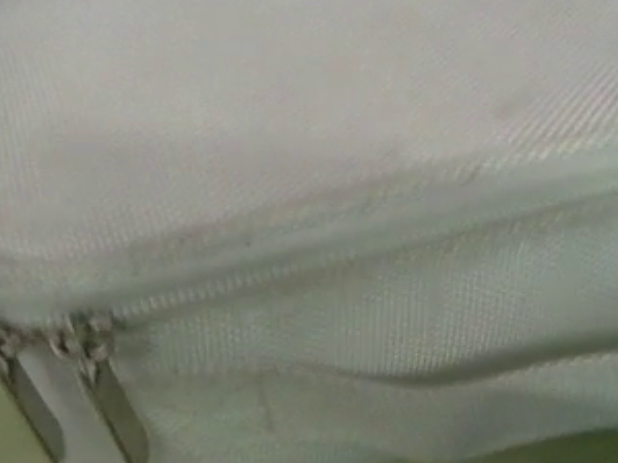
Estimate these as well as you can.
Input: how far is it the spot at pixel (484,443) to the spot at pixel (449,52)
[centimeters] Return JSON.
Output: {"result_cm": 8.1}
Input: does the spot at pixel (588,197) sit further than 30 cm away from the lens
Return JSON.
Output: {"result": false}
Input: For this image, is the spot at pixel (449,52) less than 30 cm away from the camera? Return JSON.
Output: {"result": true}
